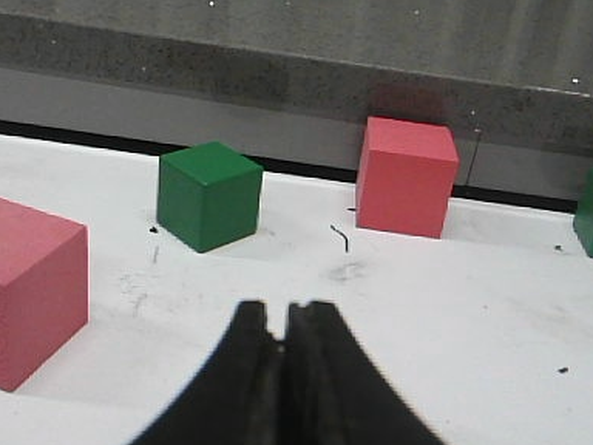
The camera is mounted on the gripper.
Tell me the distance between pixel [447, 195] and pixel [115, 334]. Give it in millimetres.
~236 millimetres
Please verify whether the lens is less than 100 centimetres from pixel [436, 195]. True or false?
True
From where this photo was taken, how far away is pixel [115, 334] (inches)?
Depth: 16 inches.
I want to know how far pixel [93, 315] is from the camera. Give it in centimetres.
About 41 centimetres from the camera.
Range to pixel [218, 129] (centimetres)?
Around 58 centimetres.
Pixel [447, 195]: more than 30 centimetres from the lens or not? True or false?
True
